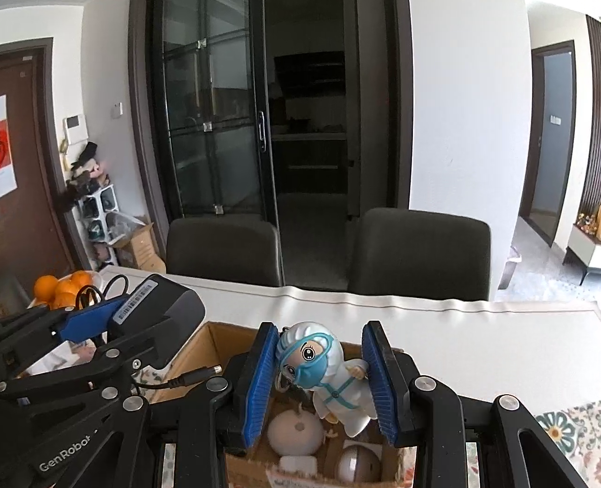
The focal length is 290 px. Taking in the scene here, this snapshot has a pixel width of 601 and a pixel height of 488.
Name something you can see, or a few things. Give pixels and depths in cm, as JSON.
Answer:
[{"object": "white table", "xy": [478, 332], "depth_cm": 45.5}, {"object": "box", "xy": [218, 340], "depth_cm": 33.9}, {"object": "small figurine", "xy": [315, 363], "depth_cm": 9.8}, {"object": "silver ball", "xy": [357, 462], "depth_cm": 23.9}]

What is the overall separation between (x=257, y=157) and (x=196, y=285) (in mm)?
1002

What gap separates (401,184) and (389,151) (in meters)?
0.24

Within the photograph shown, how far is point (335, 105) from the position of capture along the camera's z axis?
298.4 cm

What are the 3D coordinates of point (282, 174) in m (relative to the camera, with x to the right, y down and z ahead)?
(-0.226, -0.833, 3.384)

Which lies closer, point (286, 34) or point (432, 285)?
point (432, 285)

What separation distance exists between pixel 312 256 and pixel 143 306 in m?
2.05

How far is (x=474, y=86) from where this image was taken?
964mm

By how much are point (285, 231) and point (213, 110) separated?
1.40 meters

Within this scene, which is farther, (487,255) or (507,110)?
(507,110)

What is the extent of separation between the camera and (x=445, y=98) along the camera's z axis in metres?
1.03

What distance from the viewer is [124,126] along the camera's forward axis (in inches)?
58.25

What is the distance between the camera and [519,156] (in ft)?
3.40

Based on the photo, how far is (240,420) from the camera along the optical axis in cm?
6.7

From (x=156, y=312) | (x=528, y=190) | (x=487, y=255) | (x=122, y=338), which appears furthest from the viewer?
(x=528, y=190)

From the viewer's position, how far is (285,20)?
8.450 ft

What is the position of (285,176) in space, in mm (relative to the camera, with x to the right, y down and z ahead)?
(-181, -805, 3391)

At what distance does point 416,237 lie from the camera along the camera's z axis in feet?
2.32
